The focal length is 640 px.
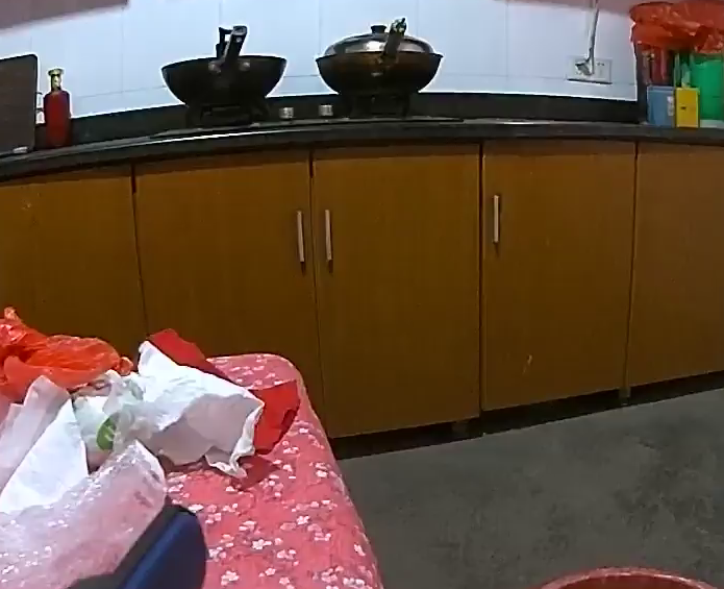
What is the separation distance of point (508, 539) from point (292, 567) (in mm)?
890

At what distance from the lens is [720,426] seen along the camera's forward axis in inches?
57.38

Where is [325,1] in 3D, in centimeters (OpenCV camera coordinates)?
(-13.6, -87.0, 177.3)

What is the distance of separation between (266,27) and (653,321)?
137.9 centimetres

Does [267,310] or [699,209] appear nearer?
[267,310]

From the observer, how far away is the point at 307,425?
56.7 centimetres

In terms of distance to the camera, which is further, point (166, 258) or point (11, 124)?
point (11, 124)

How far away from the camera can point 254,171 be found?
130.7 centimetres

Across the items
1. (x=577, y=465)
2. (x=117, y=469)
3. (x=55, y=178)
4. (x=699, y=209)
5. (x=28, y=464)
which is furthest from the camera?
(x=699, y=209)

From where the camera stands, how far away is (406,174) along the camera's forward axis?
4.493 ft

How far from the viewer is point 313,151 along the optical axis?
132.1 centimetres

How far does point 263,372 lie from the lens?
0.696 meters

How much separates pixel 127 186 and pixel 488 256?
2.667 feet

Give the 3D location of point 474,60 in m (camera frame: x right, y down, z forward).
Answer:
(0.331, -0.735, 1.892)

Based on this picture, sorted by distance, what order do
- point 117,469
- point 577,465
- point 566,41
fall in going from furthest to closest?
point 566,41 → point 577,465 → point 117,469

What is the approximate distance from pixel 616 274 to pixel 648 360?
27.8cm

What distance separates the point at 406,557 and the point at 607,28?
179.2cm

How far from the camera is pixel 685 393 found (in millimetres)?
1685

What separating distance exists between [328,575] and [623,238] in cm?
136.0

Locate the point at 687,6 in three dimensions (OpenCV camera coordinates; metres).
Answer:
(1.058, -1.009, 1.818)

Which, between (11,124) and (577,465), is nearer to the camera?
(577,465)

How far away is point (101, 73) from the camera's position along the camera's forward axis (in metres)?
1.694

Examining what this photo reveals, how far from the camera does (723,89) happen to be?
1.774 meters
